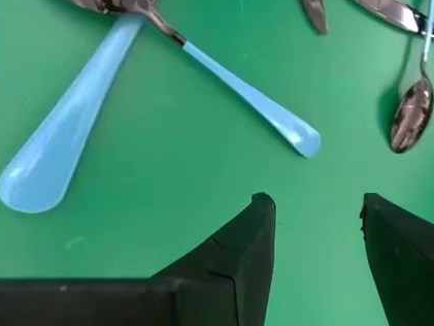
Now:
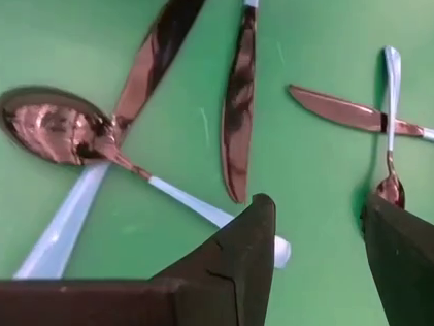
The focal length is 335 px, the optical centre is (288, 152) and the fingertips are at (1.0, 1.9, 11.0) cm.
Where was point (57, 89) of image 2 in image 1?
out of view
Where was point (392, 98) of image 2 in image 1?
out of view
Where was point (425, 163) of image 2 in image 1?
out of view
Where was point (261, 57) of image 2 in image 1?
out of view
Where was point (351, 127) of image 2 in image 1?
[387, 23]
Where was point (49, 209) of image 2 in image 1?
[70, 69]
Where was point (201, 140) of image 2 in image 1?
[237, 10]
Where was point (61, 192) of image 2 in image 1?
[86, 47]
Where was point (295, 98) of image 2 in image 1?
out of view
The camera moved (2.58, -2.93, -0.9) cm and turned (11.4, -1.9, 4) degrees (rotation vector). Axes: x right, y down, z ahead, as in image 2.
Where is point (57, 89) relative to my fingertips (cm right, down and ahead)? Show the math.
In image 1: out of view, so can't triangulate
Estimated depth ≈ 16.3 cm
Right of the camera ≈ -11.4 cm
Down from the camera ≈ -3.1 cm
Offset = (right, down, depth) - fingertips = (-11.4, -3.1, 16.3) - (1.0, 1.9, 11.0) = (-12.4, -5.0, 5.3) cm
Would closing now pinch that exact spot? no
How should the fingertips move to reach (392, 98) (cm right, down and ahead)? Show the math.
In image 1: out of view, so can't triangulate
Estimated depth ≈ 27.3 cm
Right of the camera = (x - centre x) · depth / focal length = (392 - 288) · 27.3 / 335 = 8.5 cm
Down from the camera = (y - centre y) · depth / focal length = (98 - 152) · 27.3 / 335 = -4.4 cm
Offset = (right, down, depth) - fingertips = (8.5, -4.4, 27.3) - (1.0, 1.9, 11.0) = (7.5, -6.3, 16.3) cm
Would closing now pinch that exact spot? no
